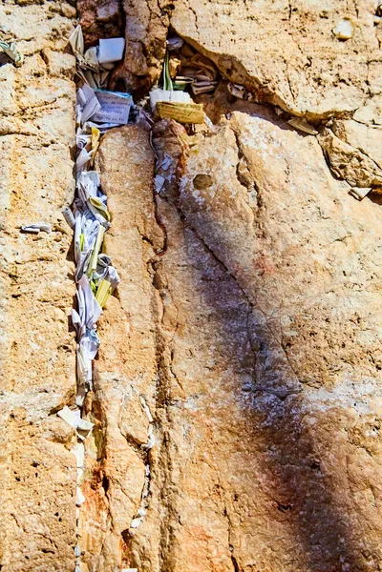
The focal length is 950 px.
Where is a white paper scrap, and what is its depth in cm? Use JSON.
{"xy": [168, 97], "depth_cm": 127.9}
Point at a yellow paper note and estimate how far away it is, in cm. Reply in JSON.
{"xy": [180, 112], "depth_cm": 126.9}
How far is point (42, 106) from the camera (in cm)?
122.7
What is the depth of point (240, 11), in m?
1.275
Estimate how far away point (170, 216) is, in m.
1.218
